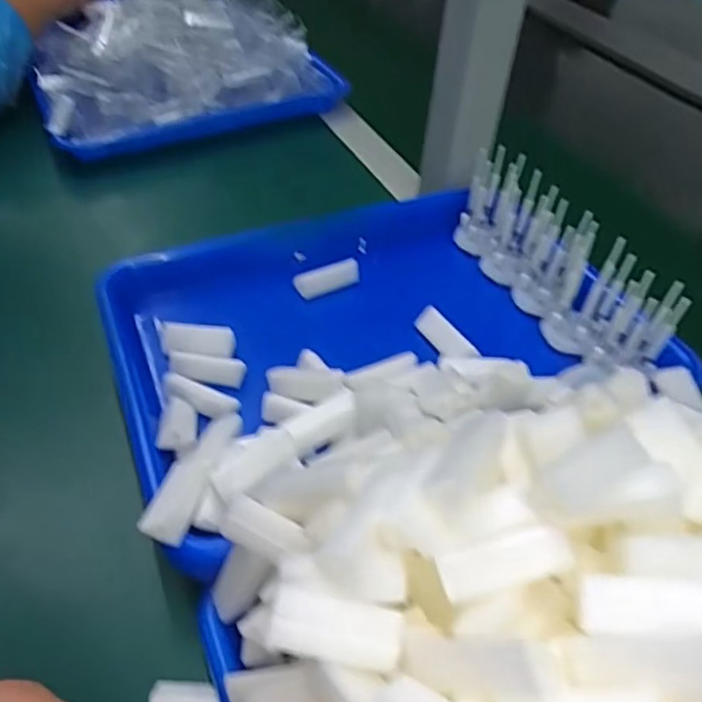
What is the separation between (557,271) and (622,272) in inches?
1.99

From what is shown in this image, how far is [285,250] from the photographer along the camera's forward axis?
0.483 meters

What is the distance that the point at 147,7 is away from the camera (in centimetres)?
72.1

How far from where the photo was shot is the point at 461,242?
0.517 m

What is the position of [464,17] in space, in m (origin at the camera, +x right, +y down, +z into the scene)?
(0.079, -0.237, 0.475)

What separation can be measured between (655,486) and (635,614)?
0.143 feet

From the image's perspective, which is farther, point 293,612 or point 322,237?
point 322,237

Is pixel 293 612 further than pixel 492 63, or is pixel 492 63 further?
pixel 492 63

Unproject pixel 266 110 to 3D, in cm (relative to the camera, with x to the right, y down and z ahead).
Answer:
(-9.8, -27.3, 72.8)

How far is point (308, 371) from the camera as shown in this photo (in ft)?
1.251

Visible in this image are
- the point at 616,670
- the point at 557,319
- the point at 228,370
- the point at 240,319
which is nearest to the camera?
the point at 616,670

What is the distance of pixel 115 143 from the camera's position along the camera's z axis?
2.150 ft

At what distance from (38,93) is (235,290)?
41.0 centimetres

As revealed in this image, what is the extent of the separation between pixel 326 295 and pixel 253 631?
27.6 centimetres

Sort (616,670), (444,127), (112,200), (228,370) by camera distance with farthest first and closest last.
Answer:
(112,200) → (444,127) → (228,370) → (616,670)

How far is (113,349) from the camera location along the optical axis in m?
0.379

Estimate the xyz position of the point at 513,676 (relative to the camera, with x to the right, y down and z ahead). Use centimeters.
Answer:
(4.8, 9.7, 18.6)

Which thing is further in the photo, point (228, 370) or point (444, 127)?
point (444, 127)

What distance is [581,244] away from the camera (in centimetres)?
42.4

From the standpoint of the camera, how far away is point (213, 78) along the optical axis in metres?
0.720

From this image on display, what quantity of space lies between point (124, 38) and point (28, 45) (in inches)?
4.45

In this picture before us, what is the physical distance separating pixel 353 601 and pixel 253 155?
56.5cm

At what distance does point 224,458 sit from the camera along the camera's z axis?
318mm
